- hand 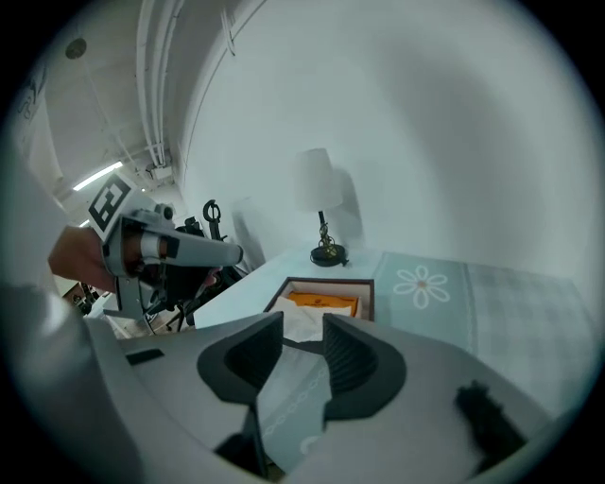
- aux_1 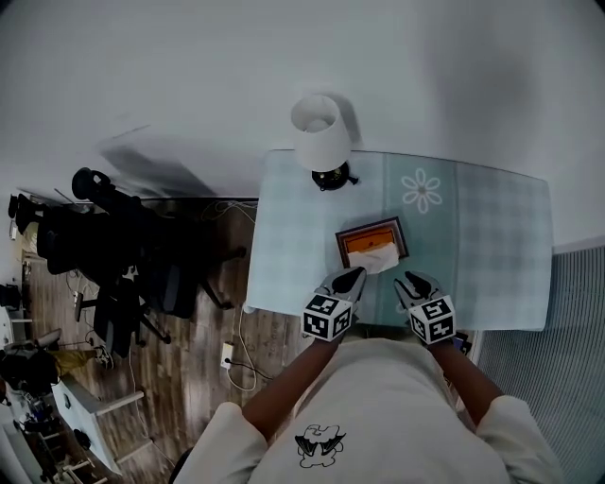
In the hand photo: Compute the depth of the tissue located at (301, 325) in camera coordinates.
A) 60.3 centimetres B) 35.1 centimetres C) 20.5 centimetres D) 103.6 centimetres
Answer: C
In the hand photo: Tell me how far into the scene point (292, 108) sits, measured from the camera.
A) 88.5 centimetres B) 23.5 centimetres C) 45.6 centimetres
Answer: C
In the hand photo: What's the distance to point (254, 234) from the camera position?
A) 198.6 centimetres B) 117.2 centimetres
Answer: B
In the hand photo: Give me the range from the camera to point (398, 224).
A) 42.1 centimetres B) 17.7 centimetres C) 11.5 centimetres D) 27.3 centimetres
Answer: A
